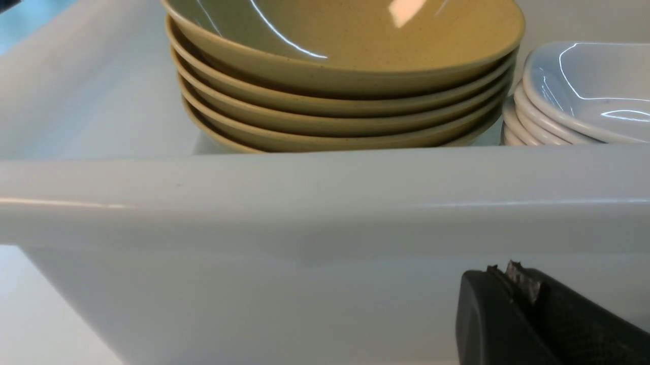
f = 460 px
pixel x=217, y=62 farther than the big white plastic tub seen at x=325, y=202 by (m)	0.119
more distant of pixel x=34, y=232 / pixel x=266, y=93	pixel x=266, y=93
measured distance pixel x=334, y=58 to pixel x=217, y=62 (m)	0.148
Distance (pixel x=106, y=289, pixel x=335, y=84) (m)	0.134
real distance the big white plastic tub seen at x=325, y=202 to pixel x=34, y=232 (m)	0.091
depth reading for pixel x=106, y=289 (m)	0.186
